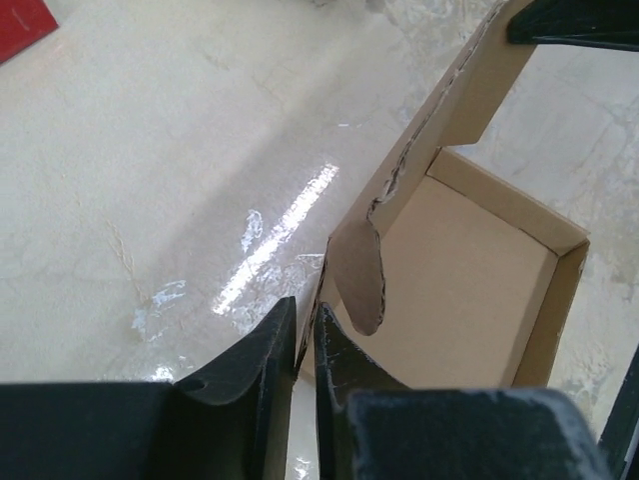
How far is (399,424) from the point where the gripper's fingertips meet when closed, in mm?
118

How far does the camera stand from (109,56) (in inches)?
11.81

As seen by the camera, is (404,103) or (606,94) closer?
(404,103)

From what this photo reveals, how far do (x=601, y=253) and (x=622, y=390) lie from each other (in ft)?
0.389

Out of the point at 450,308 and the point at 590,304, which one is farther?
the point at 590,304

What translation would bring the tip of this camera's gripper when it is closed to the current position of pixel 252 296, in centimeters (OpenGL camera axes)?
(-4.6, -1.4, -13.6)

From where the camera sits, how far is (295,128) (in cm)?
31.8

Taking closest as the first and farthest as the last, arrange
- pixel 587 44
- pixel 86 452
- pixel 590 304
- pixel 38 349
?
pixel 86 452
pixel 587 44
pixel 38 349
pixel 590 304

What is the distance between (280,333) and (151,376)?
0.643ft

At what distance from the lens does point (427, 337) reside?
294 millimetres

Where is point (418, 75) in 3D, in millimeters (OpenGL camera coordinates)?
(85, 152, -353)

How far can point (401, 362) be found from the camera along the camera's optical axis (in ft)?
0.944

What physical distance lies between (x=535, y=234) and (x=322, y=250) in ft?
0.599

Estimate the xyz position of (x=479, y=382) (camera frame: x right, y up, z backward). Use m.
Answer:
(0.117, -0.106, -0.294)

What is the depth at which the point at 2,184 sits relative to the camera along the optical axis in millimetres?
267

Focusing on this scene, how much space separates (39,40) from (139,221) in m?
0.161

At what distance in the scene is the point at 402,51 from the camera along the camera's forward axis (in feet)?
1.162

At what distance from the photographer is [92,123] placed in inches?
11.30

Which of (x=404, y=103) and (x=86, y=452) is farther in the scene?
(x=404, y=103)

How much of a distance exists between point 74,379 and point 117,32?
0.857 ft

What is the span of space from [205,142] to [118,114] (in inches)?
2.64

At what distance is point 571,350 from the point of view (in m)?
0.326

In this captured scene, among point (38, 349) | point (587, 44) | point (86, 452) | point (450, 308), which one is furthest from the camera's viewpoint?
point (450, 308)

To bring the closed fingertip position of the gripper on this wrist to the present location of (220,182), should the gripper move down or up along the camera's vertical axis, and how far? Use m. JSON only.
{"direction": "up", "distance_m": 0.071}

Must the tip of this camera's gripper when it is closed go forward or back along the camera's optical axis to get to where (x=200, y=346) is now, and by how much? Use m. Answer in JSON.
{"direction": "forward", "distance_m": 0.122}

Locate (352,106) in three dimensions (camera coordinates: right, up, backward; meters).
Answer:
(0.023, 0.117, -0.333)

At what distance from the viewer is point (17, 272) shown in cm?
25.8
